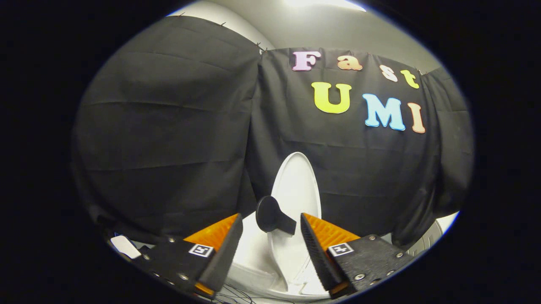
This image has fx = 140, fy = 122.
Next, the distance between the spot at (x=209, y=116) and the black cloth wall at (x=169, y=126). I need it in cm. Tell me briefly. I'd say 25.6 cm.
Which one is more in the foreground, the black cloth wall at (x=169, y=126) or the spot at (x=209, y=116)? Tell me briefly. The black cloth wall at (x=169, y=126) is nearer the lens.
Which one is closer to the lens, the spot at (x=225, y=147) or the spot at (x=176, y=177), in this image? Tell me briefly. I'd say the spot at (x=176, y=177).
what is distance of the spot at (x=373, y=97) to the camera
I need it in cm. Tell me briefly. That's 75.5 cm.
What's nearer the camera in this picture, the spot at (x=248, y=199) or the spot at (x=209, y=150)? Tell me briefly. The spot at (x=209, y=150) is nearer the lens.
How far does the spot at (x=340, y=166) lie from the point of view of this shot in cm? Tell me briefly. Approximately 86.3 cm.
